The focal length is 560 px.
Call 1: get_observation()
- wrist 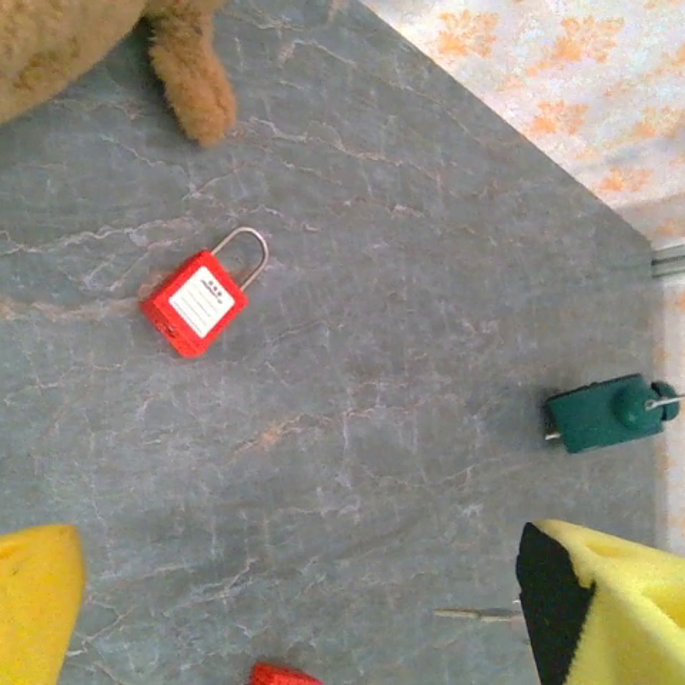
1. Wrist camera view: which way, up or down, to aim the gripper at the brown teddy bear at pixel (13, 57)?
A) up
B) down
A
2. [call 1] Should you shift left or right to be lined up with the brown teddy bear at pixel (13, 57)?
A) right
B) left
B
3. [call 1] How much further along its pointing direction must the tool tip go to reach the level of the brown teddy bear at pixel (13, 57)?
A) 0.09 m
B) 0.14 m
B
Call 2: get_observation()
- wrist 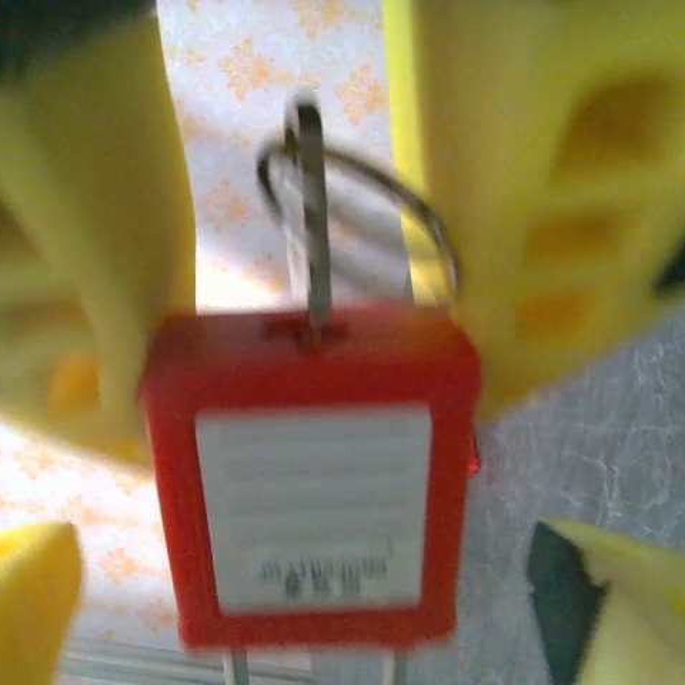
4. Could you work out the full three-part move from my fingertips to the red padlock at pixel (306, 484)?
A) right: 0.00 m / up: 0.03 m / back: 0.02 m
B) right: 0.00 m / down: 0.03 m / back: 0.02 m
A
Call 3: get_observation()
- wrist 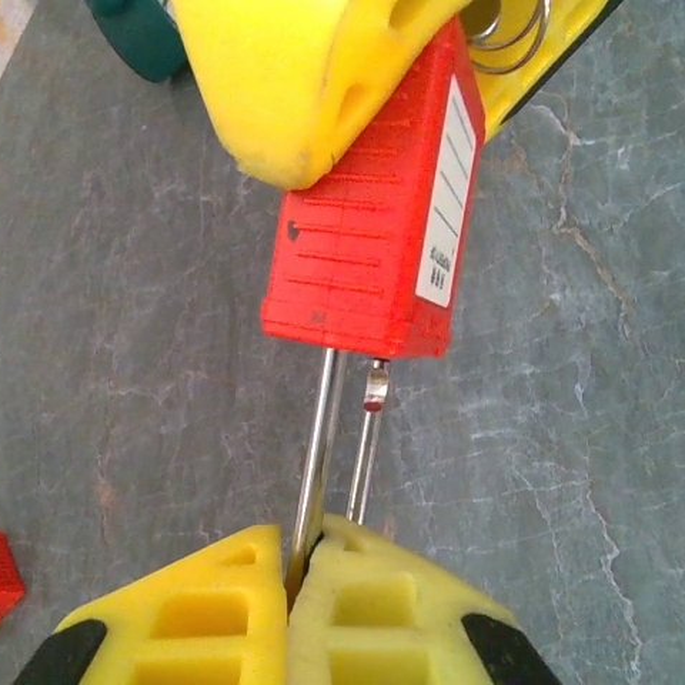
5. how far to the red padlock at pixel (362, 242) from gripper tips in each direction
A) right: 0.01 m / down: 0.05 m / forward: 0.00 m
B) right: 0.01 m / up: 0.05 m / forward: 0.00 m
B
